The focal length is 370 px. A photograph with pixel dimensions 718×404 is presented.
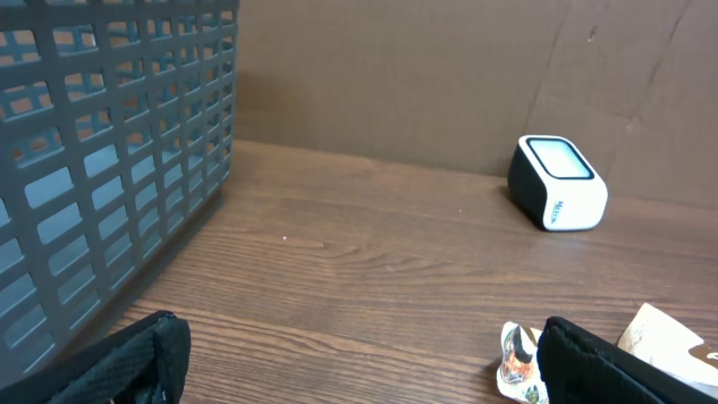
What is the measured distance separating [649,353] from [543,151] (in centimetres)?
28.6

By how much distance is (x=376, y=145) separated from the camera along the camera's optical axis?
61.9 cm

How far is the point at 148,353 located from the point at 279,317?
0.239 meters

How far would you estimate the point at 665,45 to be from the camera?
1.588 ft

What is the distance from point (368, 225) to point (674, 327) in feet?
0.979

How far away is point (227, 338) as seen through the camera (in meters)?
0.288

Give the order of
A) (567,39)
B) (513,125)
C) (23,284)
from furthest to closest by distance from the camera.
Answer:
(513,125) → (567,39) → (23,284)

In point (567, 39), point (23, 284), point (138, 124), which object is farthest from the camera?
point (567, 39)

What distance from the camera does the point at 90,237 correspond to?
0.732ft

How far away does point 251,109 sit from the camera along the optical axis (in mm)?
627

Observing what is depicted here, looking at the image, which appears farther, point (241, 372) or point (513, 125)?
point (513, 125)

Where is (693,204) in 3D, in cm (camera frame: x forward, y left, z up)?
(57.7, -53.4, -0.4)

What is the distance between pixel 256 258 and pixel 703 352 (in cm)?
38.2

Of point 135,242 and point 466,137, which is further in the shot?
point 466,137

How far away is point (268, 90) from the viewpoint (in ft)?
1.991

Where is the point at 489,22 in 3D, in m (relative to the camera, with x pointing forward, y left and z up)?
(0.506, -0.181, 0.249)

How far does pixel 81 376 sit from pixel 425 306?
30.2 centimetres

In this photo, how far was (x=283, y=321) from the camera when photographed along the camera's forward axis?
0.307 metres

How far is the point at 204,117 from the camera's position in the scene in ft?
1.087

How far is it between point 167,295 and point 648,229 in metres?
0.595

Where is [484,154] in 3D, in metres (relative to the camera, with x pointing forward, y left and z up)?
(0.596, -0.204, 0.076)

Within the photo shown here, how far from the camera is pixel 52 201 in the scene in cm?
19.1

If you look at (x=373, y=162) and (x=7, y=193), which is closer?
(x=7, y=193)
